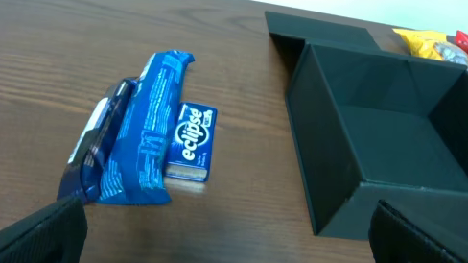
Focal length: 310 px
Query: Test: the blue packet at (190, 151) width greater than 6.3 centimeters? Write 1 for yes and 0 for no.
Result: 0
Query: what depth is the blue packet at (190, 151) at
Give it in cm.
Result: Around 27.4 centimeters
